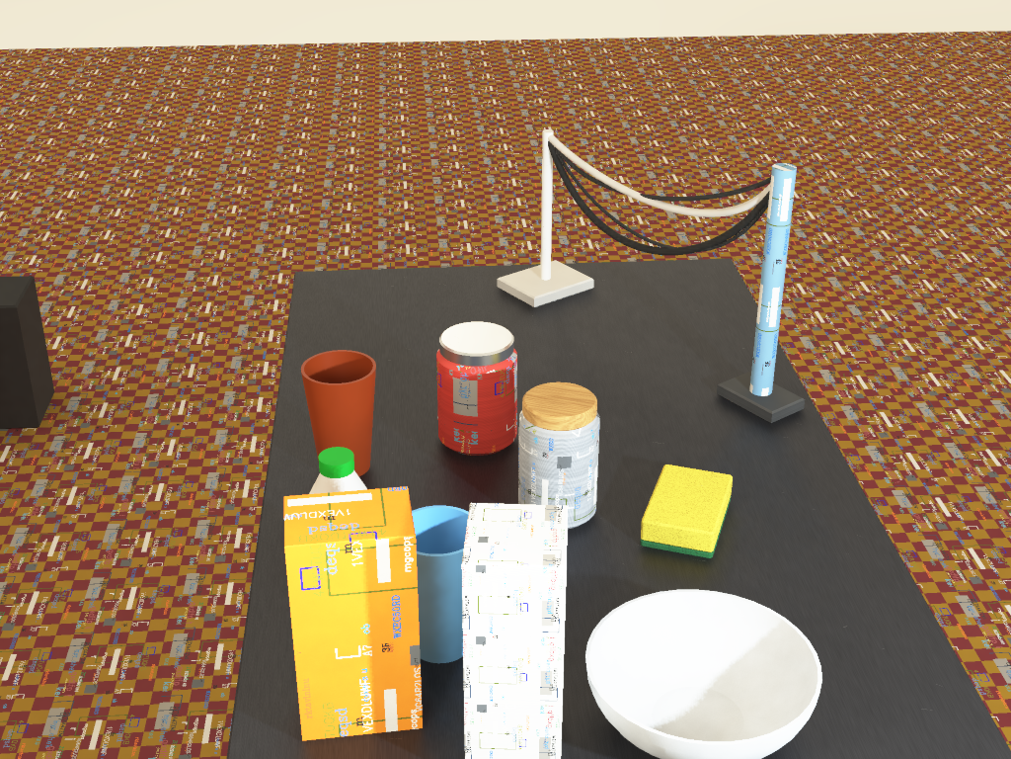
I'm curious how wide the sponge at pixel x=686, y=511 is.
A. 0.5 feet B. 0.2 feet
B
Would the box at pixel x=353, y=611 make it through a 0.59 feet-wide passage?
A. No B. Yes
B
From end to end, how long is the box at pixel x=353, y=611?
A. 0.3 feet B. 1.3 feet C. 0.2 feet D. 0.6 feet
D
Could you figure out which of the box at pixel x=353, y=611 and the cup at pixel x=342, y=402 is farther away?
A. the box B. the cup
B
